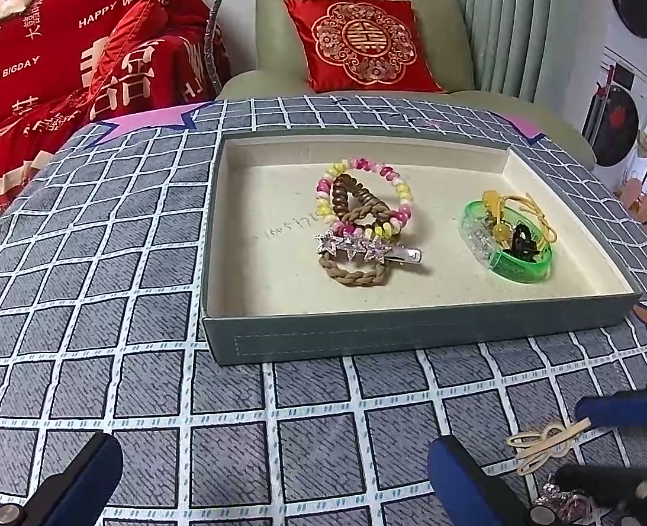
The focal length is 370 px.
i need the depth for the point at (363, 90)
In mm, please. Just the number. 958
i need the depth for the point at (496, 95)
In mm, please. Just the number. 999
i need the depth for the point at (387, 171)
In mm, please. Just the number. 246
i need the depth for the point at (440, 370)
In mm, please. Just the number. 171
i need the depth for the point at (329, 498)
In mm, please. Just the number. 123
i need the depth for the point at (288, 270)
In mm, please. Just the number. 214
